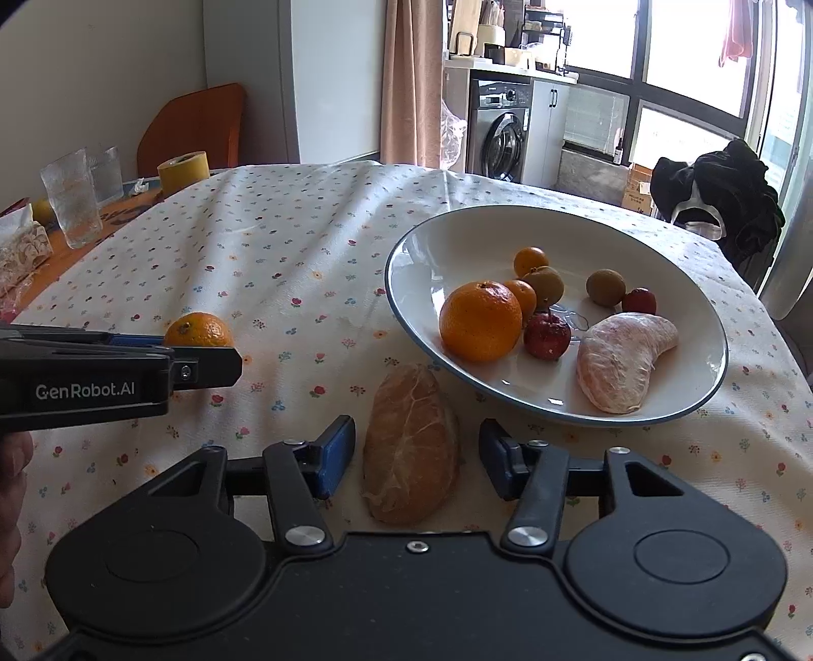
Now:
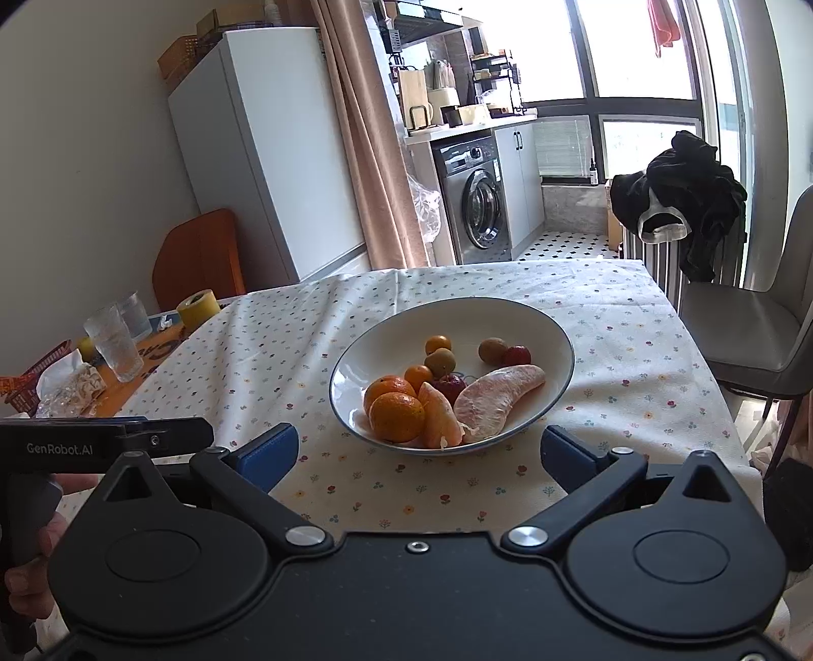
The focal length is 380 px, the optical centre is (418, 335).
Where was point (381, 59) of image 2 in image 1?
out of view
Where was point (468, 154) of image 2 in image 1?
[503, 95]
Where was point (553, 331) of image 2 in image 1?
[682, 282]
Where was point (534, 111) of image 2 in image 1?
[575, 75]
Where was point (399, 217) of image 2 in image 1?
[422, 135]
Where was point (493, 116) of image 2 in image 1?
[535, 67]
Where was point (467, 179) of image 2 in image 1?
[496, 118]
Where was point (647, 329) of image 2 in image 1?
[745, 316]
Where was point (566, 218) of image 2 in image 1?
[578, 188]
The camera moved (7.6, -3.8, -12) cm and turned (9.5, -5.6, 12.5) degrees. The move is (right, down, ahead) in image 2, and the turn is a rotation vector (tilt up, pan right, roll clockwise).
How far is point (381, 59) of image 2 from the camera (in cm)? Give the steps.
Match in image 1: out of view, so can't triangulate
Estimated depth ≈ 115.1 cm
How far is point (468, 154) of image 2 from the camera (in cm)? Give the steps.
Match in image 1: (503, 95)
Lens distortion: too large to triangulate
Estimated depth ≈ 177.0 cm
